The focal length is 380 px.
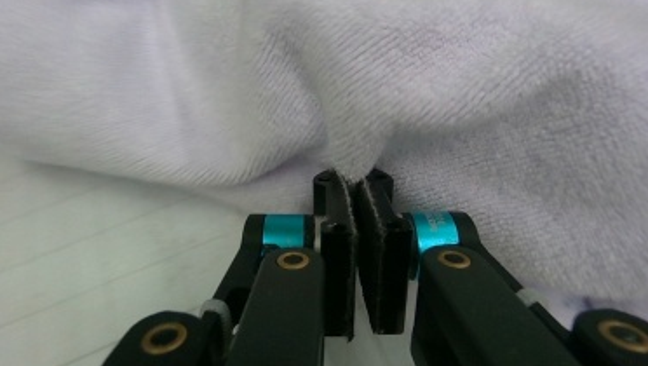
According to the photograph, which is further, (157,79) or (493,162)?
(157,79)

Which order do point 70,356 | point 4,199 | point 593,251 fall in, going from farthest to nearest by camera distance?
point 4,199 > point 70,356 > point 593,251

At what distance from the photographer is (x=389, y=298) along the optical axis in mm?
79

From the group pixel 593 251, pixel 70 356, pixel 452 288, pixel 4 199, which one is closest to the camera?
pixel 452 288

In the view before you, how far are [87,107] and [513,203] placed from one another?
0.360 feet

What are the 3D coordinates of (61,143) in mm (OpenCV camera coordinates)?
(-71, -11, 99)

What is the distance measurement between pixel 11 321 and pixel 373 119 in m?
0.12

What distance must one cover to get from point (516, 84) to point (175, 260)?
0.11 m

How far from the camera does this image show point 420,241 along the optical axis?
7.8 cm

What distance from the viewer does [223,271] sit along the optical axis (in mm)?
116

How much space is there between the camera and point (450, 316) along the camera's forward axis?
6.0 cm

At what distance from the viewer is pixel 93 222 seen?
12.9cm

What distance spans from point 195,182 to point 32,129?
4.7cm

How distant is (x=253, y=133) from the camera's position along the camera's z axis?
0.09 meters

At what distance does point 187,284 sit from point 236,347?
0.234ft

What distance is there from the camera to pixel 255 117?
0.301 ft

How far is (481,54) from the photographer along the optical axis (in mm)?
80

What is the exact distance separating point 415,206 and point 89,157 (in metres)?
0.09

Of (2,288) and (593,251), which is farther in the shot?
(2,288)

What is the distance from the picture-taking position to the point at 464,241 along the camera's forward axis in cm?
7.8

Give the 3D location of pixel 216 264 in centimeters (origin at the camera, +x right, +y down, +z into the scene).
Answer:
(-3.4, 2.5, 11.8)

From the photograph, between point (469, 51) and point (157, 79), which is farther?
point (157, 79)

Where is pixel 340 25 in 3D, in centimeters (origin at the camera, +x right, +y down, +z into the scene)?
(0.3, -3.4, 8.1)
